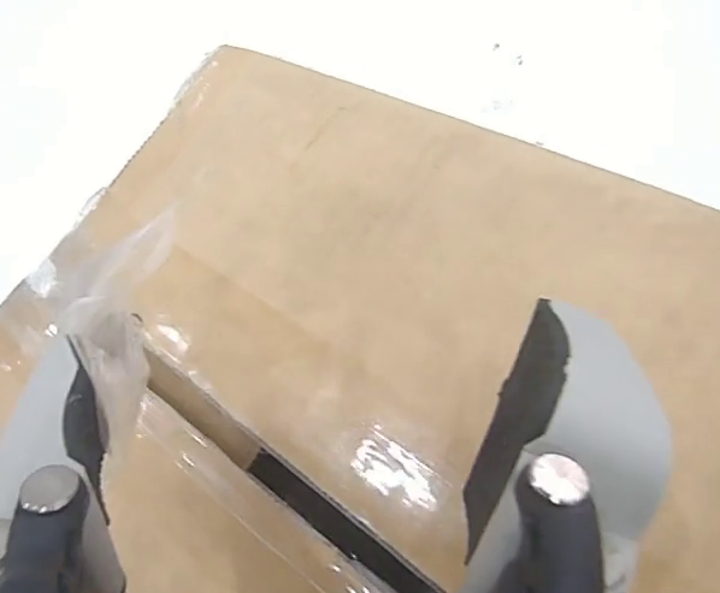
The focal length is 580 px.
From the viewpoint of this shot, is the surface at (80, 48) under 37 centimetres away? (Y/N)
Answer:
N
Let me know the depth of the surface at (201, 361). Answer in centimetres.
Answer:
18.0 centimetres
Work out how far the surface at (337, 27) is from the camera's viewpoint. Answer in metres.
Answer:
0.453 metres
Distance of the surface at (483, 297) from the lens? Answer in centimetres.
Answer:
16.5 centimetres
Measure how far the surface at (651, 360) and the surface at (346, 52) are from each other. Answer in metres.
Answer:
0.366 metres
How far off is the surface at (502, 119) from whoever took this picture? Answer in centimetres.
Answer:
37.7 centimetres
